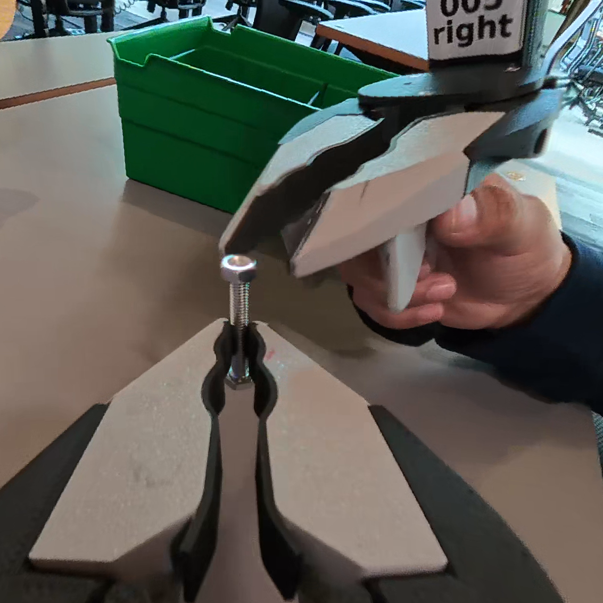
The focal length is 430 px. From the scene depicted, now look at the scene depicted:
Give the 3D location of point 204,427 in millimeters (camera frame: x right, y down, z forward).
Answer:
(-21, 27, 84)

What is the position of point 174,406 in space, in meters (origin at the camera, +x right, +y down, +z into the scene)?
(-0.028, 0.024, 0.089)

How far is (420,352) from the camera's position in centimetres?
31.3

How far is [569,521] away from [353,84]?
439 millimetres

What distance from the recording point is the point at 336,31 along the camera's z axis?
1.700 m

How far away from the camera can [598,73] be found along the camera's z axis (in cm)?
580.3

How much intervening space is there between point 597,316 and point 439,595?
24.2 cm

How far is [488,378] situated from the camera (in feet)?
1.015

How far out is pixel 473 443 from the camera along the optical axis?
0.853ft

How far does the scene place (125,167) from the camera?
40.6 centimetres

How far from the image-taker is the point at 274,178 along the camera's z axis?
147 millimetres

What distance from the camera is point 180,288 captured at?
11.49 inches

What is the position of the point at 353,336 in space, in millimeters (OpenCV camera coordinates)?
(33, 28, 307)

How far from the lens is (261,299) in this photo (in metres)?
0.309
